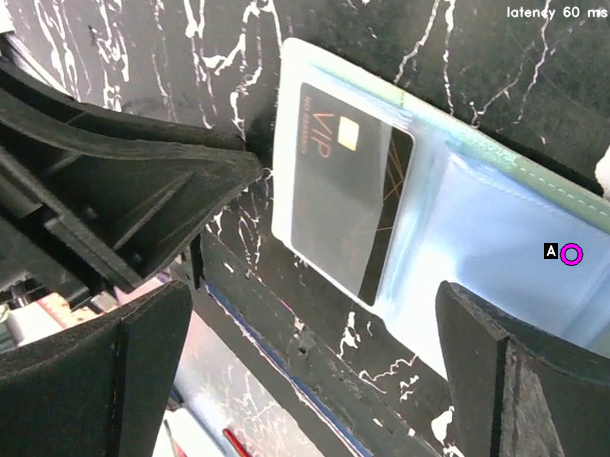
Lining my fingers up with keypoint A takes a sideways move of 7.4 cm right.
